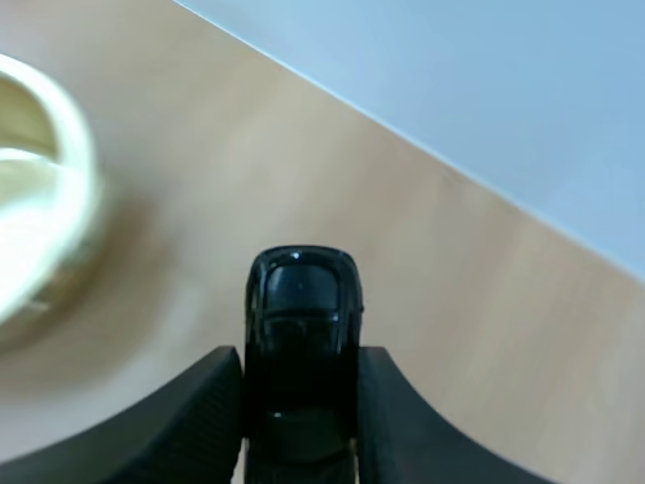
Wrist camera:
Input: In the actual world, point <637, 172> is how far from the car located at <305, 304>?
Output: 0.214 metres
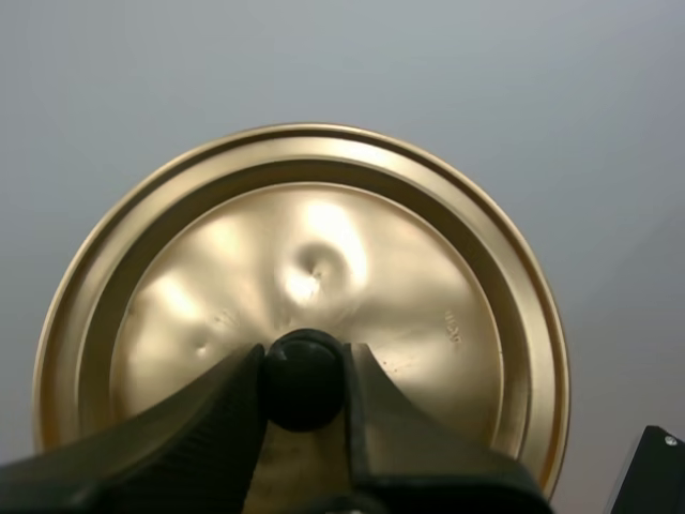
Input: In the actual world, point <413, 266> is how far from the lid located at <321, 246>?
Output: 0.034 metres
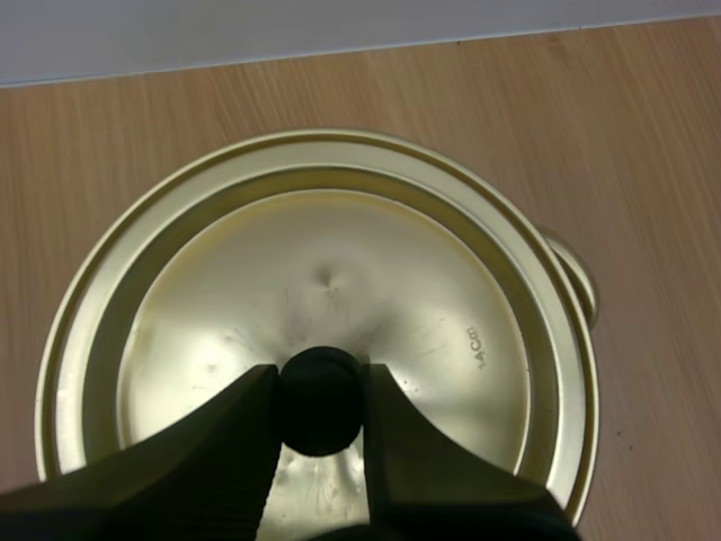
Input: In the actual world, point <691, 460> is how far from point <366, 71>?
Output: 0.301 metres
